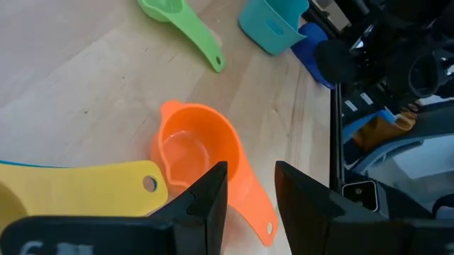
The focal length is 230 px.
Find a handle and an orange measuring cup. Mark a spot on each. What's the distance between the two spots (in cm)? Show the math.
Handle: at (185, 20), depth ≈ 25.6 cm
Orange measuring cup: at (196, 142), depth ≈ 21.4 cm
Gap in the image plane ≈ 13.6 cm
Depth gap = 25.6 − 21.4 = 4.2 cm
Distance = √(gap in the image plane² + depth gap²) = √(13.6² + 4.2²) = 14.2 cm
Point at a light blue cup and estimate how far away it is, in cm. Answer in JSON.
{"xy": [268, 20], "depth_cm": 32.5}
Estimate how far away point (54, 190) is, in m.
0.097
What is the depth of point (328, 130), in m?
0.397
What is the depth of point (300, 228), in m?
0.076
